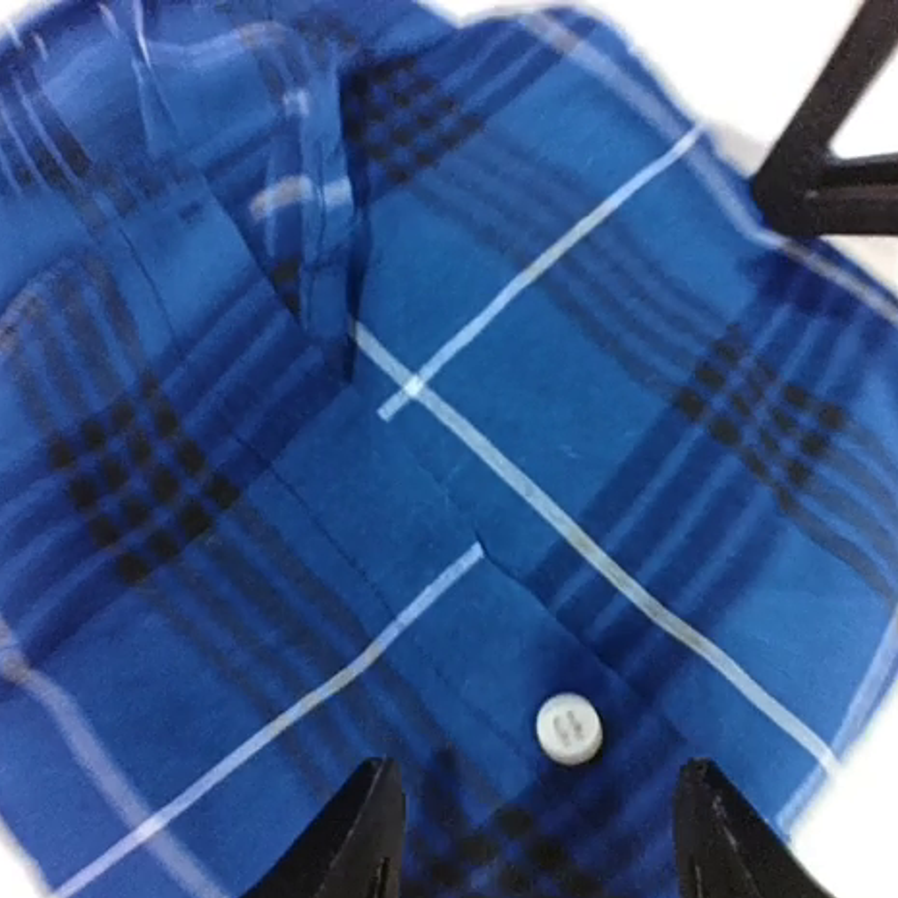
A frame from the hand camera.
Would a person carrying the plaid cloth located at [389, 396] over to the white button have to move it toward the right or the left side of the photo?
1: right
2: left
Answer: 1
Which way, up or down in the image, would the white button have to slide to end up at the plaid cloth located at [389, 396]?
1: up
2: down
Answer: 1
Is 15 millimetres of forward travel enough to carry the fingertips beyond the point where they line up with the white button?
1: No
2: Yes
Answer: 1
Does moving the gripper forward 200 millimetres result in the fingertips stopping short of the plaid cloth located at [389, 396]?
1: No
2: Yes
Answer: 1
